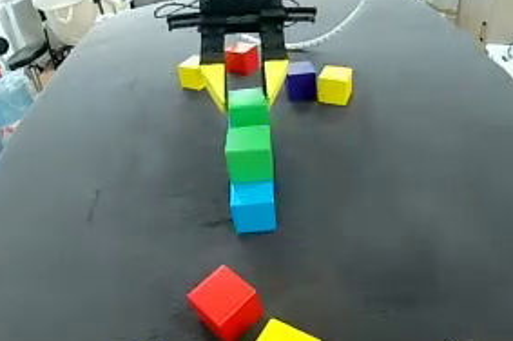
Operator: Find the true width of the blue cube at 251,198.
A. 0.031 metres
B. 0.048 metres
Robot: A. 0.031 metres
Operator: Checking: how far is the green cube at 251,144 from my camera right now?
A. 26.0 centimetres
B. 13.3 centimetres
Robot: A. 26.0 centimetres
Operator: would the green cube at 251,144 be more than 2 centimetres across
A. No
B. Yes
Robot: B. Yes
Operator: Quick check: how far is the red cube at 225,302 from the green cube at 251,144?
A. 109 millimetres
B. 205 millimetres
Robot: A. 109 millimetres
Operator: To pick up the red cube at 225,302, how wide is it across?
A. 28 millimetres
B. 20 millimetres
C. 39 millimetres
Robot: C. 39 millimetres
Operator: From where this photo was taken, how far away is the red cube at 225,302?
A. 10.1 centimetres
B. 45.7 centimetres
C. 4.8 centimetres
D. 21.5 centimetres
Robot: D. 21.5 centimetres
